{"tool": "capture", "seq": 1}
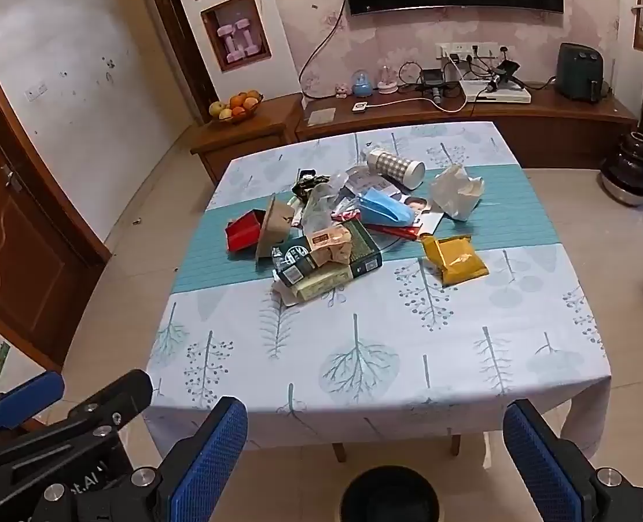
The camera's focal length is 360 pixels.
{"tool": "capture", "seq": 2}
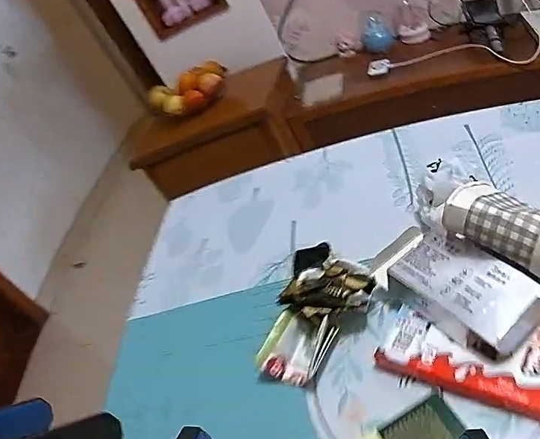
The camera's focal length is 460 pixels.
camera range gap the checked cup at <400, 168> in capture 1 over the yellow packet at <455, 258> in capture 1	14 cm
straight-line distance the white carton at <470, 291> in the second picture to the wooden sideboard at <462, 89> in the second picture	115 cm
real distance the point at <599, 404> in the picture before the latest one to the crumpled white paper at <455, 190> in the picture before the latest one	39 cm
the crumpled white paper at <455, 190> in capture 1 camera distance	53 cm
